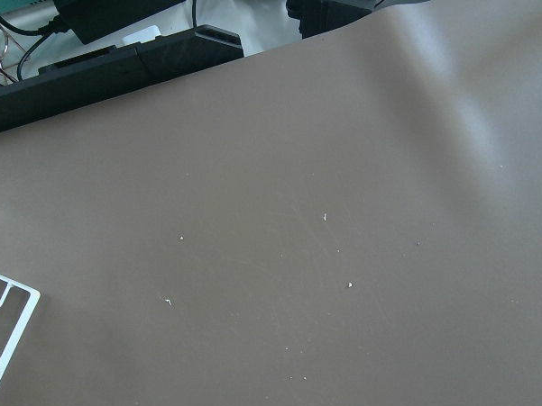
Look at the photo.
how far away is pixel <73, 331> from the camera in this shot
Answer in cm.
Roughly 40.8 cm from the viewpoint.
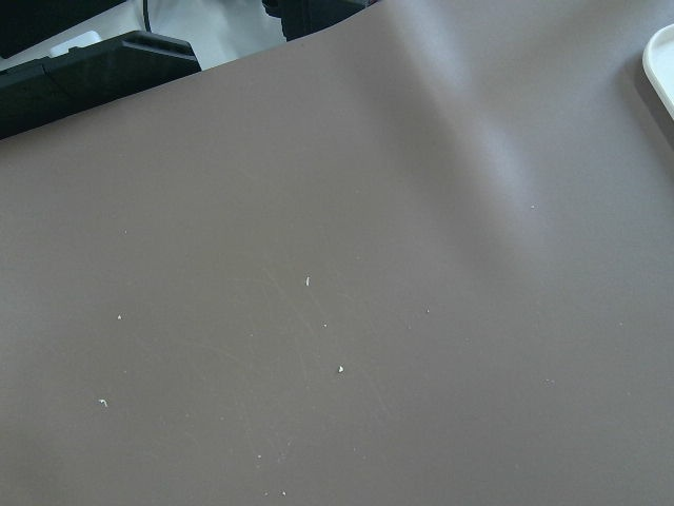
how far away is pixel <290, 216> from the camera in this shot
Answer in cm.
Roughly 39.5 cm from the viewpoint.
